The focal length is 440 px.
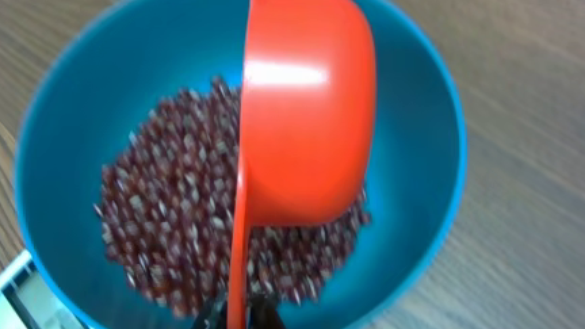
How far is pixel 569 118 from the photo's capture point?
282 millimetres

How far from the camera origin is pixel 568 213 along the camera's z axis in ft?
0.840

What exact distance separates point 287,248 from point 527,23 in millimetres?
243

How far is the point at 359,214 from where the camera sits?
209 millimetres

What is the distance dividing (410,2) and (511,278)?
0.201 metres

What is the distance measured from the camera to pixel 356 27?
10.4 cm

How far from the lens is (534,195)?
0.261 meters

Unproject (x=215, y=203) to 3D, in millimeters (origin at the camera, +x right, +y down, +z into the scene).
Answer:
(-35, 18, 197)

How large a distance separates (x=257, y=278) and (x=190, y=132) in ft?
0.262

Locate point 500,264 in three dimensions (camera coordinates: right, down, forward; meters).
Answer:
(0.109, 0.053, 0.244)

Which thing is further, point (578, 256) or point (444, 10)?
point (444, 10)

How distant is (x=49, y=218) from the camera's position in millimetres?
163

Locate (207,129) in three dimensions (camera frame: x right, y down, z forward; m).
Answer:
(-0.043, -0.018, 0.218)

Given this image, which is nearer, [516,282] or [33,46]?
[516,282]

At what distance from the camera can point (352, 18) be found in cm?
10.5

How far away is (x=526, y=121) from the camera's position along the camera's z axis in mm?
282

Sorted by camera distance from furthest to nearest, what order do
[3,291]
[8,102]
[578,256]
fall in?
[8,102] → [578,256] → [3,291]

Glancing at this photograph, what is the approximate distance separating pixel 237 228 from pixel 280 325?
0.065ft

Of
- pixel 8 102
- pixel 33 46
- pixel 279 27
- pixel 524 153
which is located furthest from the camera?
pixel 33 46

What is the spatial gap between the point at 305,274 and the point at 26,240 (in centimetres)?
11.2

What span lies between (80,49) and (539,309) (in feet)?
0.836

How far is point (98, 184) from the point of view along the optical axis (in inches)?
7.91

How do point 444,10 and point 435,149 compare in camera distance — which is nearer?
point 435,149
